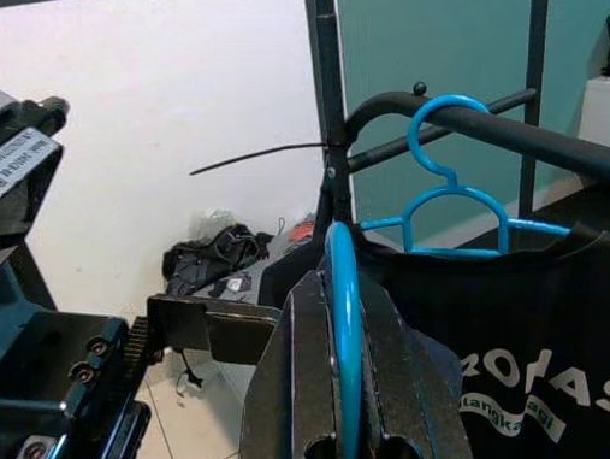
Tell me the distance between the camera and the spot at column 337, row 388.
71 mm
Of the spot at column 65, row 353 and the thin blue hook at column 344, row 336, which has the smaller depth?
the thin blue hook at column 344, row 336
What's the distance to the spot at column 338, row 211 from the camera position?
465 mm
What is the distance between the camera and the spot at column 420, row 416?
68 mm
farther from camera: the spot at column 320, row 283 or the spot at column 206, row 254?
the spot at column 206, row 254
